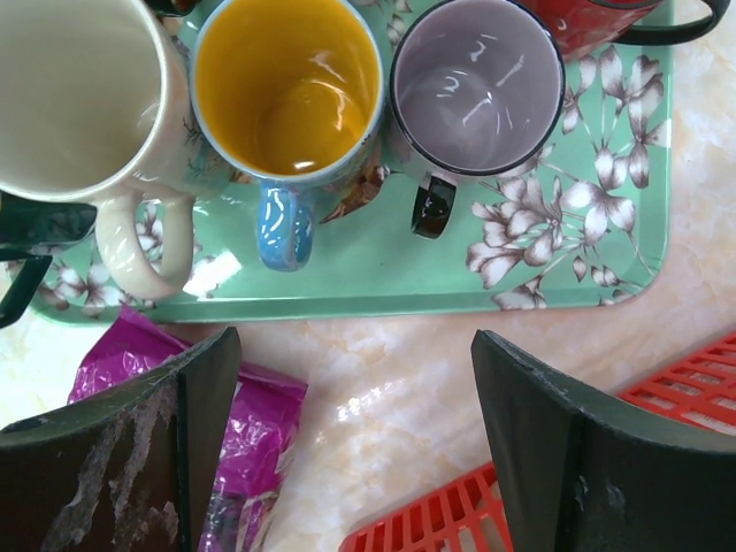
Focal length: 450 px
From the camera's view, if a tape measure were pulled out from the gripper to reach the green mug seen at <35, 229>, which way would it extend, right or left?
A. right
B. left
B.
Hit the green floral tray seen at <568, 230> from its left side, as seen in the image: would it move toward the picture's middle?
A. no
B. yes
A.
If a rail moved the gripper sideways until it reached the cream mug seen at <100, 131>, would it carry the gripper right or left in the camera image?
A. left
B. right
A.
Suppose the image is mirrored so that its left and right trade places. Is the green mug seen at <35, 229> then on the left or right side?
A. right
B. left
A.
If a wipe transition reveals the image starting from the left edge, is the gripper revealed before or after the cream mug seen at <100, 131>?
A. before
B. after
B.
